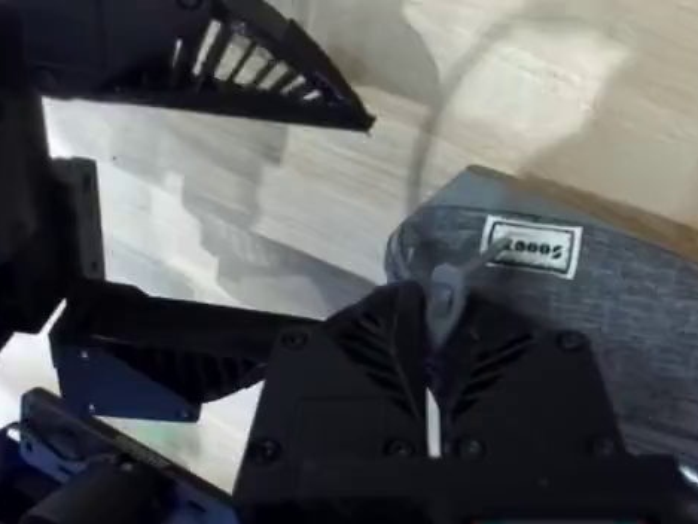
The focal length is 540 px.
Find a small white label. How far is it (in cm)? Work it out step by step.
Location: (543, 247)
Edges: (483, 241), (577, 253)
Span in the image = √((577 - 483)² + (253 - 241)²) = 95 px
True span ≈ 3.8 cm
Distance from the camera = focal length × true span / span in the image = 540 × 3.8 / 95 = 21.6 cm
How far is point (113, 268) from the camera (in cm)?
33.9
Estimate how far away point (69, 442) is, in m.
0.39
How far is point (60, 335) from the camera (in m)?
0.20
